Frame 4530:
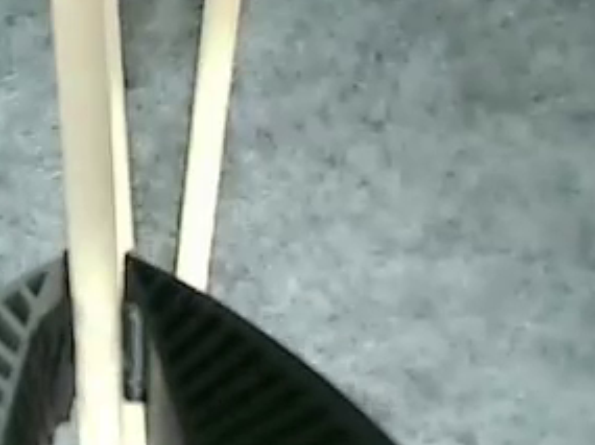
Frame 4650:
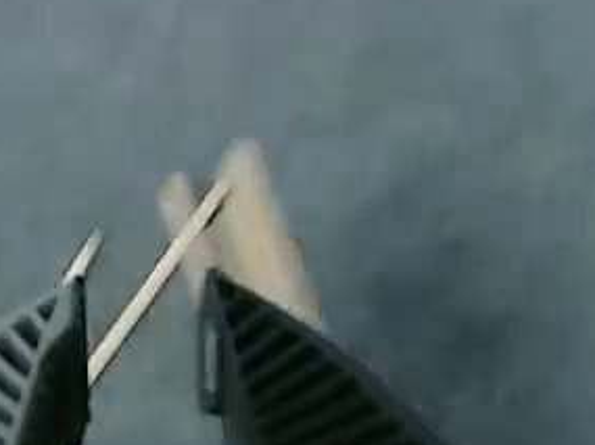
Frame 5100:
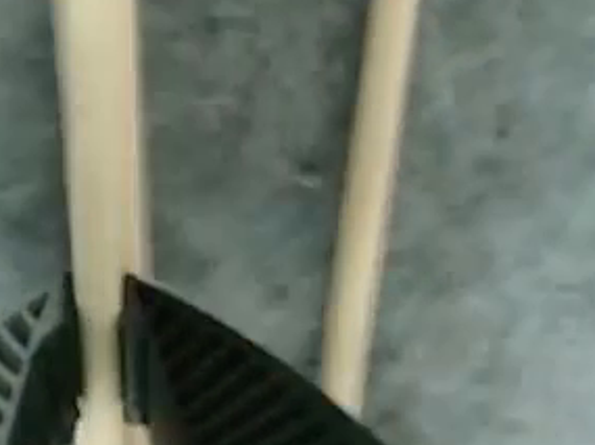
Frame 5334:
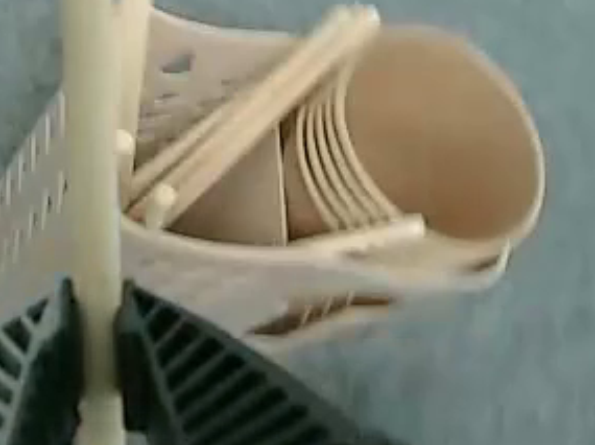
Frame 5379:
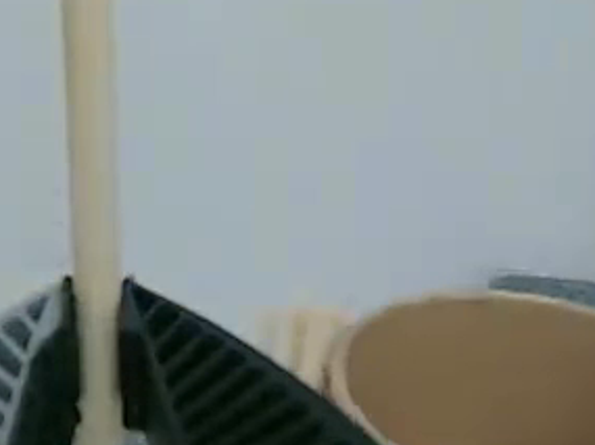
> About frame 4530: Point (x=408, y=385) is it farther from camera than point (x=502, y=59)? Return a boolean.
true
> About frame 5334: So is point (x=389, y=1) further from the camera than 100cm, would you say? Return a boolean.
false
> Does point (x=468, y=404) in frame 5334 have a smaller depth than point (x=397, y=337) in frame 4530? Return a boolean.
false
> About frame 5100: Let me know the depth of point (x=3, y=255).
roughly 12.1cm
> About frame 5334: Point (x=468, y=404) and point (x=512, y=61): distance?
roughly 21.2cm
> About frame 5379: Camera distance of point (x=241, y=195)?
roughly 53.2cm
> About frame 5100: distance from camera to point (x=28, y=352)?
roughly 10.3cm
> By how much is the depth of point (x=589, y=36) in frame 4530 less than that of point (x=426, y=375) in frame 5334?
33.5cm
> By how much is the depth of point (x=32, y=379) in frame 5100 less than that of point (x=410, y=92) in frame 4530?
4.9cm
